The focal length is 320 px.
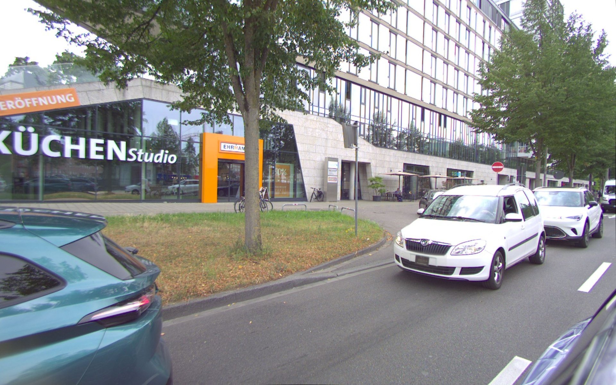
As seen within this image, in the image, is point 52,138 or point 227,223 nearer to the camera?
point 227,223

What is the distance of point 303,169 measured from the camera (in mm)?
24041

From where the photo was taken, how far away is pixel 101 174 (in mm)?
15710

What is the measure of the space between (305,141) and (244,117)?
1814cm

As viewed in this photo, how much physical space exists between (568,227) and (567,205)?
34.9 inches

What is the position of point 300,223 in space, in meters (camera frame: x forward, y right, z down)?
(10.84, -0.13, 1.12)

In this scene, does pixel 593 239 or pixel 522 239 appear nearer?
pixel 522 239

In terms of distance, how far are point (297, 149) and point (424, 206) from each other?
17.7 m

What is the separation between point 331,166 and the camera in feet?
81.8

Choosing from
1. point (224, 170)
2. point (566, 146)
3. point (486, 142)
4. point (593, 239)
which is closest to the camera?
point (593, 239)

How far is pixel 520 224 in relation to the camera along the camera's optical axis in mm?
5556

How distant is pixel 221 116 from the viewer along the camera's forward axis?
1017 cm

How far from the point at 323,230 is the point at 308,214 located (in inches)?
177

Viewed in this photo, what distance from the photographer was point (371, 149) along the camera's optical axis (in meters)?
29.3

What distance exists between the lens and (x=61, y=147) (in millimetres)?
14722

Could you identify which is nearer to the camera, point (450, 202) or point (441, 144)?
point (450, 202)

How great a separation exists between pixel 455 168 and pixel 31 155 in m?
41.4

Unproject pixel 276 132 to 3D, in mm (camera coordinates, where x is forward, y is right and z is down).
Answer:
(37407, -3205, -6344)

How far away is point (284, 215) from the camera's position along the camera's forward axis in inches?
508

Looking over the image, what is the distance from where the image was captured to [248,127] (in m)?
6.11

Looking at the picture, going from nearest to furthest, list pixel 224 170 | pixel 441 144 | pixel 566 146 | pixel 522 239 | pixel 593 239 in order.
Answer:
1. pixel 522 239
2. pixel 593 239
3. pixel 566 146
4. pixel 441 144
5. pixel 224 170

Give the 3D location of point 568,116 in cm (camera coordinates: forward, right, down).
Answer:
(1649, 1370, -360)

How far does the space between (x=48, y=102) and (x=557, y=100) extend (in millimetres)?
24120
